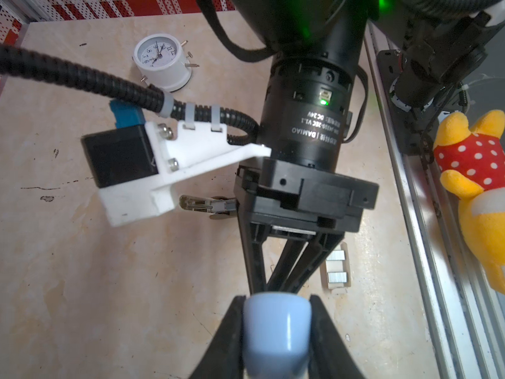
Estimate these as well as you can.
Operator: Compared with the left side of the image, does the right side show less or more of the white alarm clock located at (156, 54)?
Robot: Less
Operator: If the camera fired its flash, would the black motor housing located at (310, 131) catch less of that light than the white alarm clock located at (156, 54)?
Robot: No
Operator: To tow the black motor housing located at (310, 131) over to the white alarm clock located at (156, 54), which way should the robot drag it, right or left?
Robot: Left
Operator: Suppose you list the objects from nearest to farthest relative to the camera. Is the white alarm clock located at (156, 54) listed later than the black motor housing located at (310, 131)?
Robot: Yes
